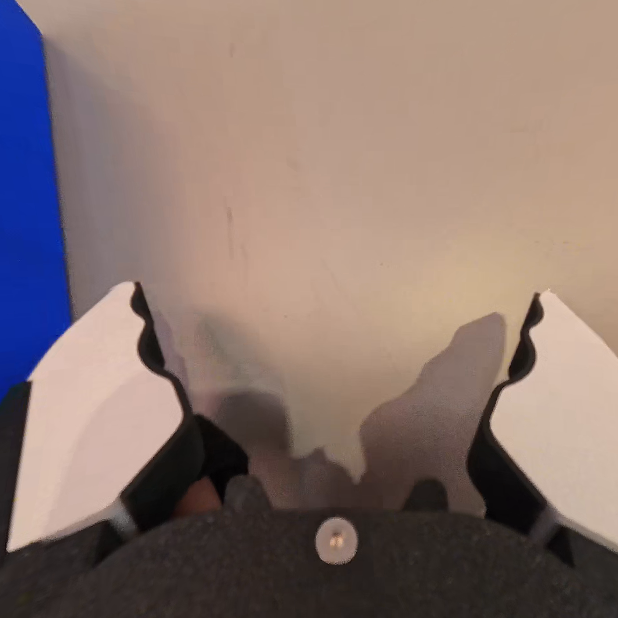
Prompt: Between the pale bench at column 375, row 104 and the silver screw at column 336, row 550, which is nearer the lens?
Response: silver screw

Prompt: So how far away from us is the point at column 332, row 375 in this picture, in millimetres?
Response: 155

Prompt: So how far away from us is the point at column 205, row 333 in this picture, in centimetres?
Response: 16.6

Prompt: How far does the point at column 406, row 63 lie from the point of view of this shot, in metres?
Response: 0.170

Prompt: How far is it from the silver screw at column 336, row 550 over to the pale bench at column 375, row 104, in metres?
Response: 0.182

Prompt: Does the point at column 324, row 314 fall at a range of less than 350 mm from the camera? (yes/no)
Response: yes

